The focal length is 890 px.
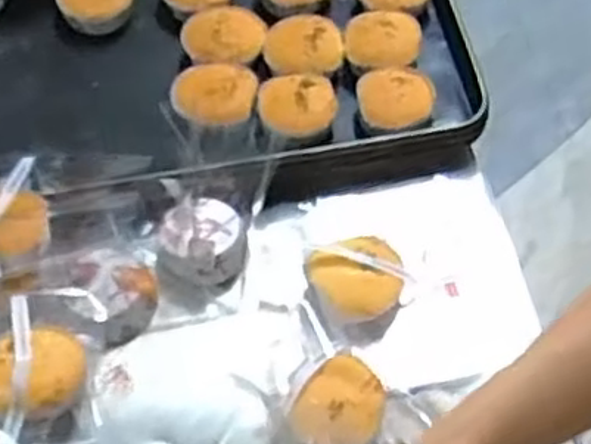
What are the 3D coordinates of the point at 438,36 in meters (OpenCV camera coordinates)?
(0.153, -0.197, 0.944)

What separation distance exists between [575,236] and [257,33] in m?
0.970

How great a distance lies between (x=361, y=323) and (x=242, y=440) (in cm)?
13.8

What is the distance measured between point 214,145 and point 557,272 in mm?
990

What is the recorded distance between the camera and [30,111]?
2.982 feet

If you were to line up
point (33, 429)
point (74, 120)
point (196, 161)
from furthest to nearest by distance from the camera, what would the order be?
point (74, 120), point (196, 161), point (33, 429)

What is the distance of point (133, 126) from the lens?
0.924 m

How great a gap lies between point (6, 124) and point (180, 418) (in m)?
0.349

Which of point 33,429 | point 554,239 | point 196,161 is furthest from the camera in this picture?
point 554,239

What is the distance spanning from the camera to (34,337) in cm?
73.3

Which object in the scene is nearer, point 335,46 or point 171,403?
point 171,403

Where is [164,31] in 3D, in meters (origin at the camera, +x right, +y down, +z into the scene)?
(-0.136, -0.200, 0.972)

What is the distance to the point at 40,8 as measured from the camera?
3.186ft

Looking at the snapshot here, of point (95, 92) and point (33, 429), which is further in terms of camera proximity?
point (95, 92)

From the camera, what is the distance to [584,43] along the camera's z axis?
6.393ft

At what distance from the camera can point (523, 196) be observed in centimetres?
173.1

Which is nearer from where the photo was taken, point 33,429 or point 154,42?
point 33,429

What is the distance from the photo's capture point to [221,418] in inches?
29.20

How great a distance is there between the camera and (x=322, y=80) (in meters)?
0.885

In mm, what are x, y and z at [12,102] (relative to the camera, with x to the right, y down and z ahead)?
(-274, -116, 912)

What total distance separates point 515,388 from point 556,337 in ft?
0.121

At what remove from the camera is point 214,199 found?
81.2cm

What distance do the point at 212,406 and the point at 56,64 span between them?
0.401m
